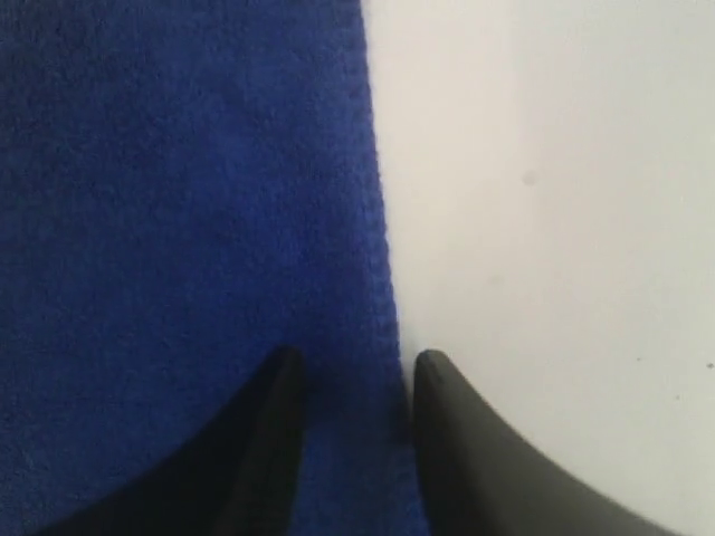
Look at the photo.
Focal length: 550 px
real distance point (187, 285) to point (535, 427): 3 inches
point (607, 175) z-depth: 5 inches
closer one (point (275, 490), point (187, 285)): point (275, 490)
est. distance point (607, 175) to point (282, 58): 3 inches
range to point (482, 80): 5 inches
point (388, 446) observed depth: 5 inches
depth of point (282, 58): 4 inches
